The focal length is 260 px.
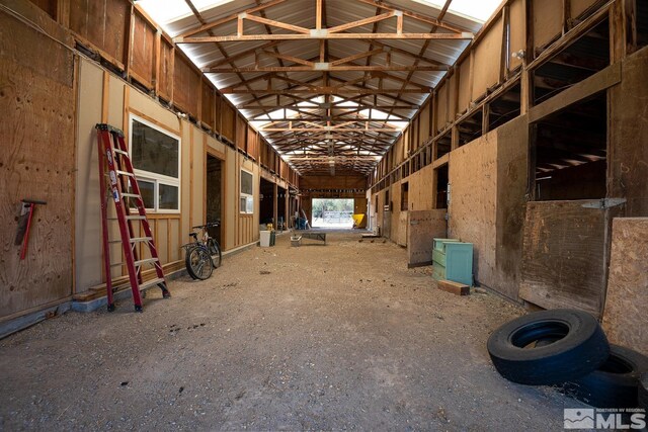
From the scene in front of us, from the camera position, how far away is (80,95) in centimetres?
312

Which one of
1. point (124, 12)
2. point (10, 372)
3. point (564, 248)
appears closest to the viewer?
point (10, 372)

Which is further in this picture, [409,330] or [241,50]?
[241,50]

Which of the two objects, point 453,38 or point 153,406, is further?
point 453,38

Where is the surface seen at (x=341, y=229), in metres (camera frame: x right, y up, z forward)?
(1.33, -0.99, 19.77)

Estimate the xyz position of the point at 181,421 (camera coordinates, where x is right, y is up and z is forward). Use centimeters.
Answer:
(-80, -116, 149)

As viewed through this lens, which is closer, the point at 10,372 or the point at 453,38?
the point at 10,372

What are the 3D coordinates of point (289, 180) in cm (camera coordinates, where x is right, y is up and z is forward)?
(-233, 236, 1759)

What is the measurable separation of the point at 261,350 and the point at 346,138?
11.7 metres

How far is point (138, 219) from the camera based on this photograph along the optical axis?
3.48 m

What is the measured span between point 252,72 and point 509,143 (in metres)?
5.51

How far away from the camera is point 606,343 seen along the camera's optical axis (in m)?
1.66

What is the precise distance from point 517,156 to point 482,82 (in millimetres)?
1954

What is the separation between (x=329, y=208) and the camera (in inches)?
1670

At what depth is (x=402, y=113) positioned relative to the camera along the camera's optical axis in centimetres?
902

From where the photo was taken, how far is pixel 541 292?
9.68ft

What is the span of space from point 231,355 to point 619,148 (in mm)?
3736

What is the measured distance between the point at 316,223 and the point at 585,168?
25732mm

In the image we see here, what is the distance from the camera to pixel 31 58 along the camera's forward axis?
2660 mm

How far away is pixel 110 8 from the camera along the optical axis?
3623 millimetres

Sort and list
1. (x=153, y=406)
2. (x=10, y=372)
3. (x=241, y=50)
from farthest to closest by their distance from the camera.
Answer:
(x=241, y=50) > (x=10, y=372) > (x=153, y=406)

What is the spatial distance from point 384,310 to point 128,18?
18.2 feet

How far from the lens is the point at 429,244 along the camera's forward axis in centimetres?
570
